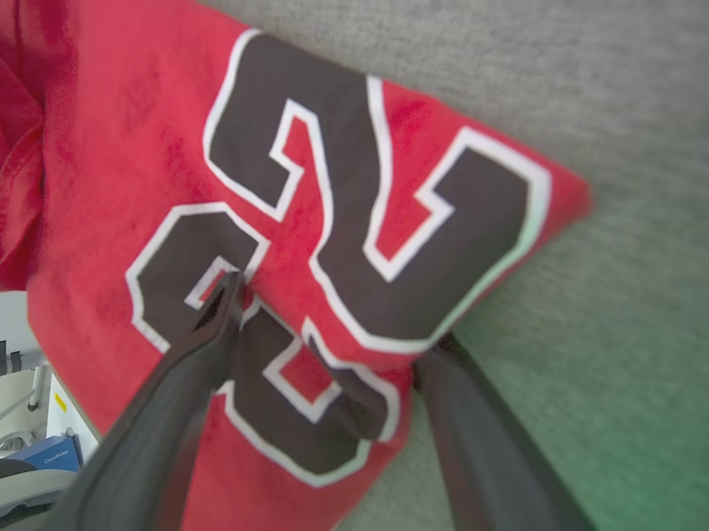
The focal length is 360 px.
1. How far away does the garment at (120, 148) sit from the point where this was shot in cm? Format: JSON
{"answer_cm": 11.3}
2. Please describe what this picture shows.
Two dark gripper fingers are positioned at a folded red cloth bearing large dark characters outlined in white, which lies on a grey surface with a greenish tint at one side.
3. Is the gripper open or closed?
The gripper is open.
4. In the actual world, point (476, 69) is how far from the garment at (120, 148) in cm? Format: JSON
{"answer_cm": 11.1}
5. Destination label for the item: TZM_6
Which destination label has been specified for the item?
The specified destination label is TZM_6.
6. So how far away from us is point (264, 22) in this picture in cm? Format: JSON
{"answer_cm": 8.8}
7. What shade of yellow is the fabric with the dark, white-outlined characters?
It is red, not yellow.
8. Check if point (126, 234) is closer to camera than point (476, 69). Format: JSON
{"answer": false}
